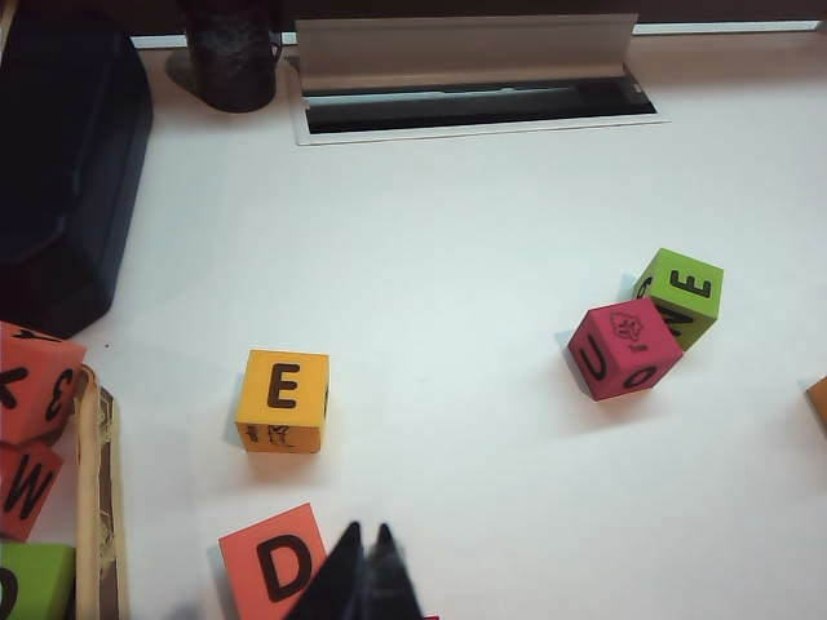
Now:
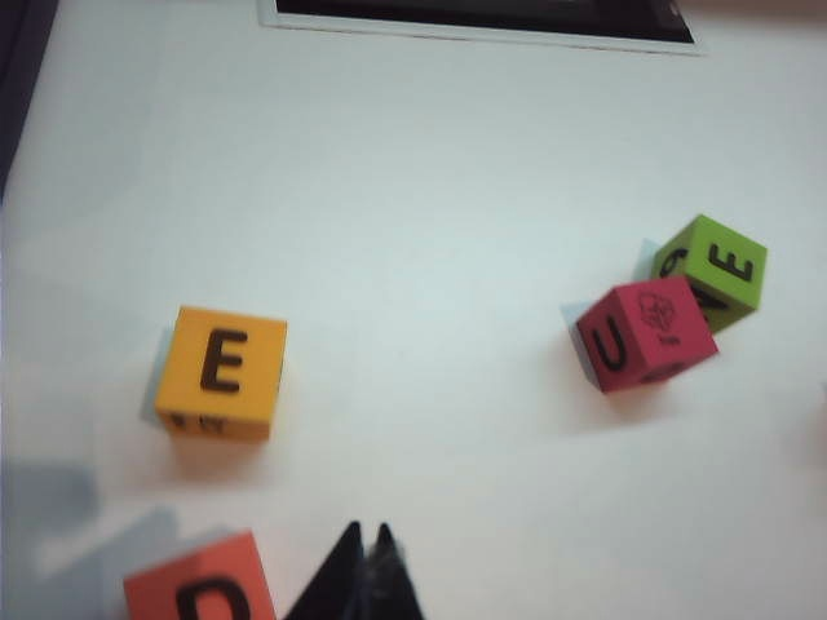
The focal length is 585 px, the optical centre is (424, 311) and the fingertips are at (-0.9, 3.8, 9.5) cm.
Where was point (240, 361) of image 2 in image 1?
[295, 385]
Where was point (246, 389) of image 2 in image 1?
[300, 404]
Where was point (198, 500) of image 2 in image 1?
[269, 496]
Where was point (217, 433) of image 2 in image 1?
[281, 444]
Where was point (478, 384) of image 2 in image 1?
[487, 399]
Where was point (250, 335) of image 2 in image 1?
[301, 366]
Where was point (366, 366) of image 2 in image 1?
[394, 390]
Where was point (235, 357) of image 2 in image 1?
[292, 382]
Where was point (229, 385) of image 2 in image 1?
[288, 402]
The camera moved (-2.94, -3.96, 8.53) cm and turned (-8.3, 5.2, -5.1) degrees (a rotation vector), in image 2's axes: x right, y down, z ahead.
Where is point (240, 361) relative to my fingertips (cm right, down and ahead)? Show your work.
Same point in image 1: (295, 385)
Lens distortion: small
Without the rotation = (295, 385) rotated by (8.3, -5.2, 5.1) degrees = (237, 286)
Shift in y = 286 - 361 = -75 px
Pixels from centre = 286 - 311 = -25 px
Depth = (focal length · move down - pixels from centre · move ahead) / shift = (585 · (-3.96) - (-25) · 8.53) / (-75) = (-2316.6 - (-213.25)) / (-75) = -2103.35 / (-75) = 28.0 cm
Right of the camera = (x - centre x) · depth / focal length = (240 - 424) · 28.0 / 585 = -8.8 cm
Down from the camera = (y - centre y) · depth / focal length = (361 - 311) · 28.0 / 585 = 2.4 cm
Offset = (right, down, depth) - fingertips = (-8.8, 2.4, 28.0) - (-0.9, 3.8, 9.5) = (-7.9, -1.4, 18.5) cm
Between the fingers? no
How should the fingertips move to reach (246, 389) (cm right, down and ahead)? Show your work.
Same point in image 1: (300, 404)
Lens distortion: small
Without the rotation = (300, 404) rotated by (8.3, -5.2, 5.1) degrees = (241, 306)
Shift in y = 306 - 389 = -83 px
Pixels from centre = 306 - 311 = -5 px
Depth = (focal length · move down - pixels from centre · move ahead) / shift = (585 · (-3.96) - (-5) · 8.53) / (-83) = (-2316.6 - (-42.65)) / (-83) = -2273.95 / (-83) = 27.4 cm
Right of the camera = (x - centre x) · depth / focal length = (246 - 424) · 27.4 / 585 = -8.3 cm
Down from the camera = (y - centre y) · depth / focal length = (389 - 311) · 27.4 / 585 = 3.7 cm
Offset = (right, down, depth) - fingertips = (-8.3, 3.7, 27.4) - (-0.9, 3.8, 9.5) = (-7.4, -0.1, 17.9) cm
Between the fingers? no
